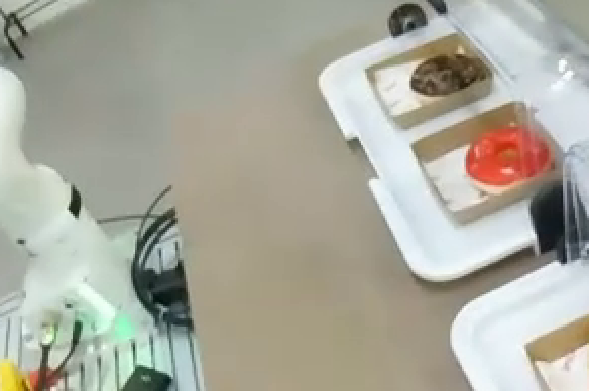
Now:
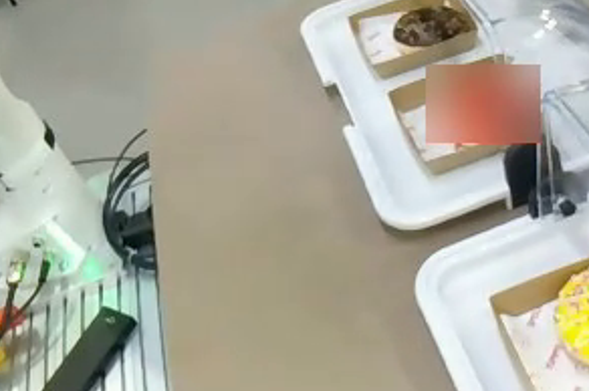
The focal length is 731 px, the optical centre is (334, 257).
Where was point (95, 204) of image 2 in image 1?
[124, 263]
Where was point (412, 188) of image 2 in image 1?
[440, 239]
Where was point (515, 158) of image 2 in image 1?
[541, 206]
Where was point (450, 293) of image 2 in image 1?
[486, 342]
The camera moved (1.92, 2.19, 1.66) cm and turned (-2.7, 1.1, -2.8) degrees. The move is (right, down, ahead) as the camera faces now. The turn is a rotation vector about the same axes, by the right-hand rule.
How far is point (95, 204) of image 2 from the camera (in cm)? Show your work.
In image 1: (124, 263)
Lens distortion: too large to triangulate
Depth ≈ 105.7 cm
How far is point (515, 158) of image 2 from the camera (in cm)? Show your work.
In image 1: (541, 206)
Lens distortion: too large to triangulate
Depth ≈ 64.9 cm
